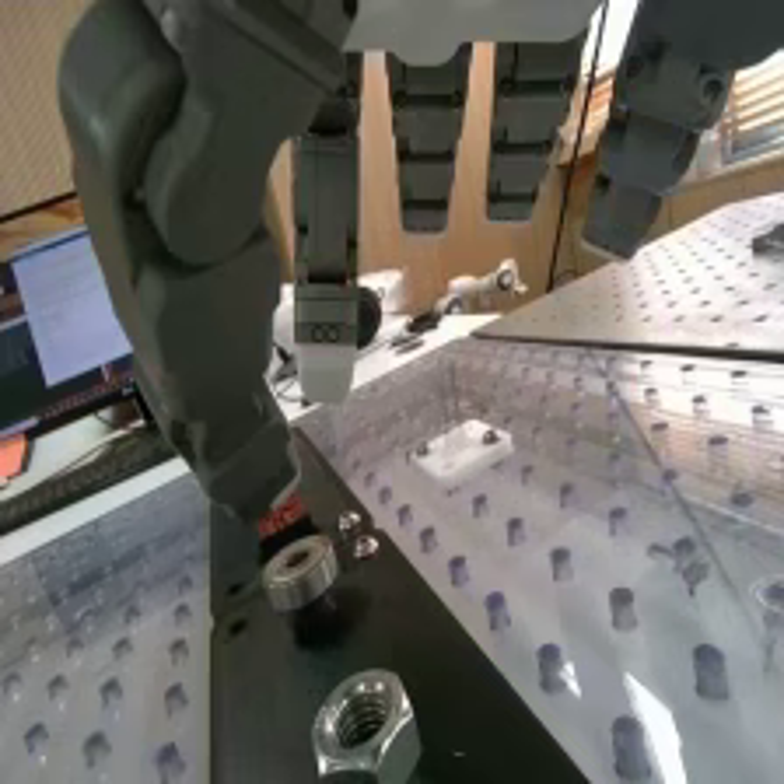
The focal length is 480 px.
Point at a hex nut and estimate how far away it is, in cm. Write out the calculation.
Position in the image: (365, 729)
Edge pixels: (316, 726), (414, 726)
Size in the image = 414 - 316 = 98 px
Actual size ≈ 1.9 cm
Distance = focal length * actual size / size in the image = 480 * 1.9 / 98 = 9.3 cm
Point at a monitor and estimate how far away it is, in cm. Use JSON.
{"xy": [64, 348], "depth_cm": 91.8}
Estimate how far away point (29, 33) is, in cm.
219.3
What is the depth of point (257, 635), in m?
0.158
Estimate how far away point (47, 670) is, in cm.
20.2
